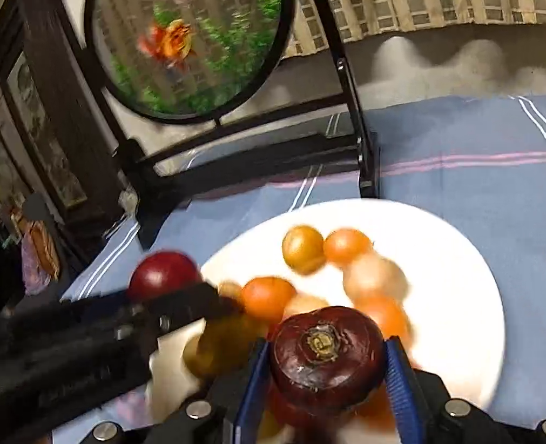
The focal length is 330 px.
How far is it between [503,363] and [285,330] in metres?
0.14

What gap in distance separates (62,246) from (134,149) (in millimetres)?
1635

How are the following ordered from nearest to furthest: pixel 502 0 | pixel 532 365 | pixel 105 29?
pixel 532 365
pixel 105 29
pixel 502 0

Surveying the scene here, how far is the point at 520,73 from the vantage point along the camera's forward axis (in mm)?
679

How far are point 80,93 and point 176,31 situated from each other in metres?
1.32

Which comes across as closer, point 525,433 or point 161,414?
point 525,433

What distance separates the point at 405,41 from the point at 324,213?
30.63 inches

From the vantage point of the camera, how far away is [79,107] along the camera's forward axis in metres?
1.30

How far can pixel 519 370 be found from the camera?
0.453ft

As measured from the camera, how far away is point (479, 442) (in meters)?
0.05

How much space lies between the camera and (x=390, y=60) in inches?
33.43

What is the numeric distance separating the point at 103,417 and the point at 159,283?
21.4 centimetres

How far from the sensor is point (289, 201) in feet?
1.34

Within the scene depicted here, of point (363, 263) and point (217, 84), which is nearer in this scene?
point (363, 263)

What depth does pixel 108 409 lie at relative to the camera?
0.839ft

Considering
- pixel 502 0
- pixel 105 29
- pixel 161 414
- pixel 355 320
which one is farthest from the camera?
pixel 502 0

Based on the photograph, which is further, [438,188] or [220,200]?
[220,200]

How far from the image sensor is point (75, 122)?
1291mm

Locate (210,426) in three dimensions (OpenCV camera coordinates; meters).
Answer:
(-0.017, 0.049, 0.070)

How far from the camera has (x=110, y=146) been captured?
149.8 centimetres

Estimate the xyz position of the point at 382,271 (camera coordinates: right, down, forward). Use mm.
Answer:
(72, 33, 210)

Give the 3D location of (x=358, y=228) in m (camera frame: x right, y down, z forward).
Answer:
(0.073, 0.005, 0.275)

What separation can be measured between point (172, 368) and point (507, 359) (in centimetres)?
24.2
